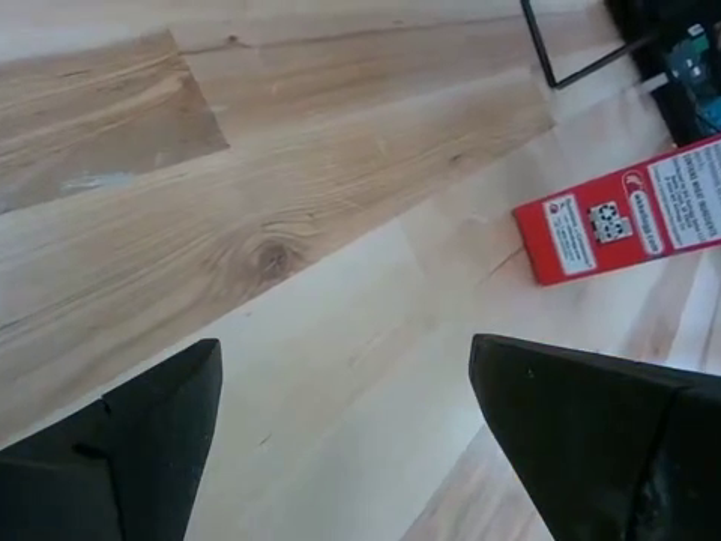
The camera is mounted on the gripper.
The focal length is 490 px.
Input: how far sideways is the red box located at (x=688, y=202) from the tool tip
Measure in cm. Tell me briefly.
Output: For the red box: 14.4 cm to the right.
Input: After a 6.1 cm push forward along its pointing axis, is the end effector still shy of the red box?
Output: Yes
